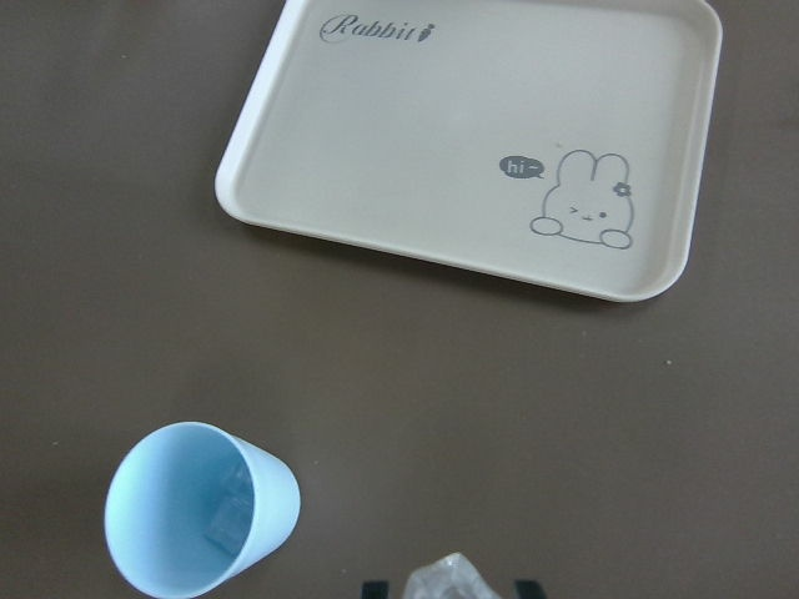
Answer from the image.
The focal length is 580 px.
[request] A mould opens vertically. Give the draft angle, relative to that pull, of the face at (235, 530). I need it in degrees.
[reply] ~84 degrees.
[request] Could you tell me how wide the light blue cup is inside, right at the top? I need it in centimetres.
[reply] ~7 cm.
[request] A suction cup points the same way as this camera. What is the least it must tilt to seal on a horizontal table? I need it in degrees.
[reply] ~21 degrees.
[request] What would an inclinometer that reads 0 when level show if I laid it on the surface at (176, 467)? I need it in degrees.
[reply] ~81 degrees.
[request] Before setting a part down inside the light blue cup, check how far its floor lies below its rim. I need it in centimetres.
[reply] ~7 cm.
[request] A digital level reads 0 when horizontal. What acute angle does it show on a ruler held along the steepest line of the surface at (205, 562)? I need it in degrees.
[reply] ~87 degrees.
